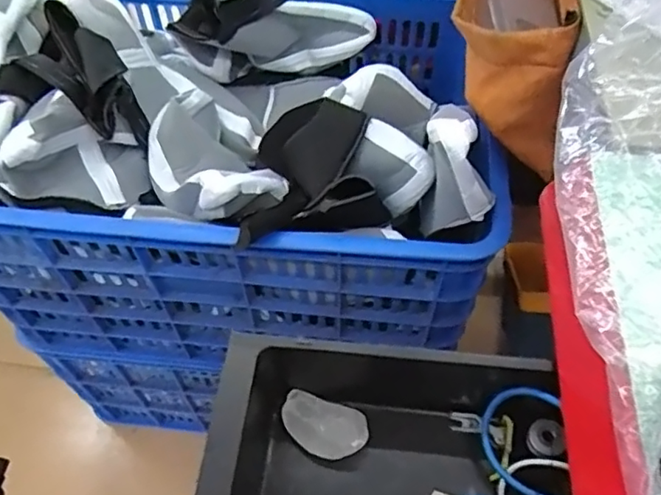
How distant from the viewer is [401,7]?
0.73 meters

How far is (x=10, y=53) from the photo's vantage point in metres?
0.61

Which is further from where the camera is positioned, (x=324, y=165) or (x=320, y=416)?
(x=324, y=165)

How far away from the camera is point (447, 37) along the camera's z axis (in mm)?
764

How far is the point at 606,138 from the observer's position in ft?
0.97

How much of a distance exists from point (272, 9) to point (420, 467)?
582 millimetres

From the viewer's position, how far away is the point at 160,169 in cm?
61.5

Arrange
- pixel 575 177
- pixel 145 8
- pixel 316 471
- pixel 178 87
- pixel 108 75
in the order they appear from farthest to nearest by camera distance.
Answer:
pixel 145 8
pixel 178 87
pixel 108 75
pixel 316 471
pixel 575 177

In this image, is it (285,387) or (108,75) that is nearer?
(285,387)

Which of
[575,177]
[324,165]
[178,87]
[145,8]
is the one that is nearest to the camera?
[575,177]

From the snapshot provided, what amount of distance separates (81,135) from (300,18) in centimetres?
29.3

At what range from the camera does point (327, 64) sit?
2.464ft

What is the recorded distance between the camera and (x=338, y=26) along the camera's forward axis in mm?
718

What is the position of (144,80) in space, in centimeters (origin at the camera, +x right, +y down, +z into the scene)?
(-20.5, -18.4, 63.8)

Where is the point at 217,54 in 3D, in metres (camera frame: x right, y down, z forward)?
(-0.140, -0.241, 0.721)

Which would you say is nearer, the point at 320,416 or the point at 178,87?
the point at 320,416

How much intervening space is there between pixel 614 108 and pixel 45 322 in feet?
2.21

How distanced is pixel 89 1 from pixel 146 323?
0.37 metres

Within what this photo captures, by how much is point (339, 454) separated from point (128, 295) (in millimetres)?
391

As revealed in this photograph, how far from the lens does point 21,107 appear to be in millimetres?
578

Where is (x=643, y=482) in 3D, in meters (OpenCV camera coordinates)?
(0.116, 0.087, 0.214)

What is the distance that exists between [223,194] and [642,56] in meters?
0.33

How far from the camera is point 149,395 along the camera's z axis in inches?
34.89
